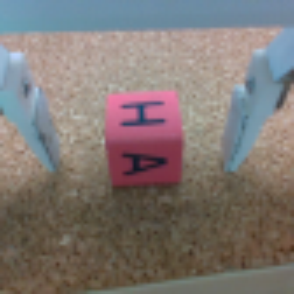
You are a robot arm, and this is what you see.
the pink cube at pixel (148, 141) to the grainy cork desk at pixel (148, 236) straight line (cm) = 4
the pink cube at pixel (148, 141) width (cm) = 3
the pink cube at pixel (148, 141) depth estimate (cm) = 16
